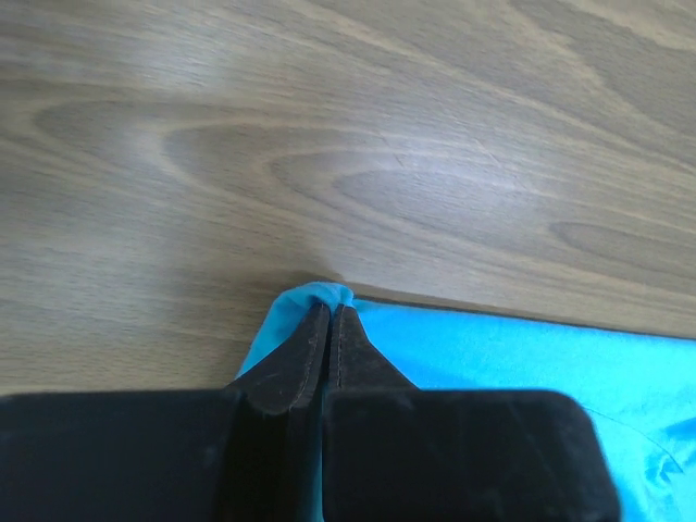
What is the fingertip distance to the fabric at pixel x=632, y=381? Answer in cm. Reply in plain English.
=> 16.6cm in a straight line.
